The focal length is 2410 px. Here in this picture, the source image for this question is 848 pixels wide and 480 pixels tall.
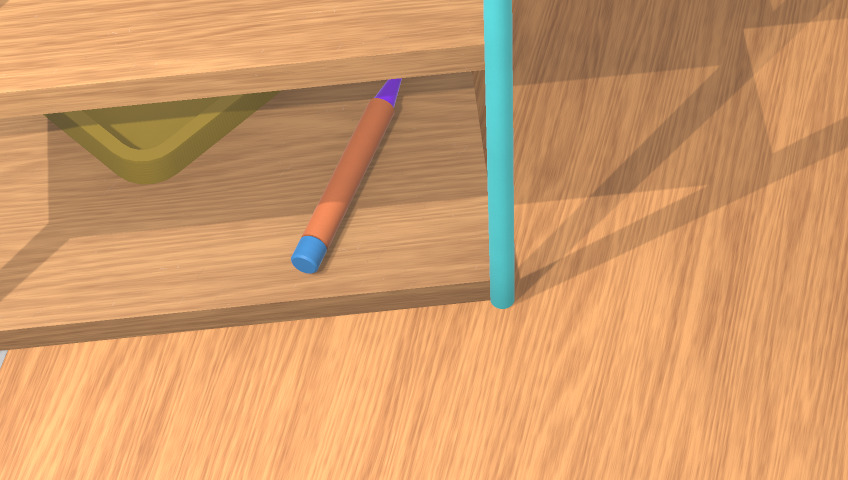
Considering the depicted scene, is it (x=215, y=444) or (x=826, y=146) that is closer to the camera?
(x=215, y=444)

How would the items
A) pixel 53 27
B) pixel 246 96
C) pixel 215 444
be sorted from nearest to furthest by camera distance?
pixel 53 27 < pixel 215 444 < pixel 246 96

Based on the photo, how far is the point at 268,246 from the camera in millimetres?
1154

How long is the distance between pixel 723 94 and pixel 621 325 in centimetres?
15.1

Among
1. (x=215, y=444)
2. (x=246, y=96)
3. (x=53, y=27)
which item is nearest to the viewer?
(x=53, y=27)

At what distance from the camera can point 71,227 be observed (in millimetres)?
1164

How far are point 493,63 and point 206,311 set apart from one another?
216mm

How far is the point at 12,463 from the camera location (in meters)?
1.108

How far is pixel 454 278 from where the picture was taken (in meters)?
1.139

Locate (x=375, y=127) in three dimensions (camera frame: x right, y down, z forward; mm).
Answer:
(-24, -55, 1177)

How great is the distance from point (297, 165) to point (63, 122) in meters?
0.119

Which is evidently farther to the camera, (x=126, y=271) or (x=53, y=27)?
(x=126, y=271)

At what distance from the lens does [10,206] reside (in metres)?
1.173

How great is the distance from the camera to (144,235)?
116.0 centimetres

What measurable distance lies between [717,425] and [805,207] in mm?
134

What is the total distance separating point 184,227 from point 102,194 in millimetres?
46

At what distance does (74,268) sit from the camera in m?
1.150

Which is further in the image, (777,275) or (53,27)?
(777,275)

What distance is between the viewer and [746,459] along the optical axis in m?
1.095

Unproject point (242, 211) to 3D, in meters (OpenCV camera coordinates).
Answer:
(-0.088, -0.014, 1.166)

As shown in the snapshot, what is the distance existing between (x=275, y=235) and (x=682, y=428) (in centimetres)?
21.6

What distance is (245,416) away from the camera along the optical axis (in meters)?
1.118

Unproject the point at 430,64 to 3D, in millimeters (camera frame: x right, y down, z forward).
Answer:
(3, -73, 1005)
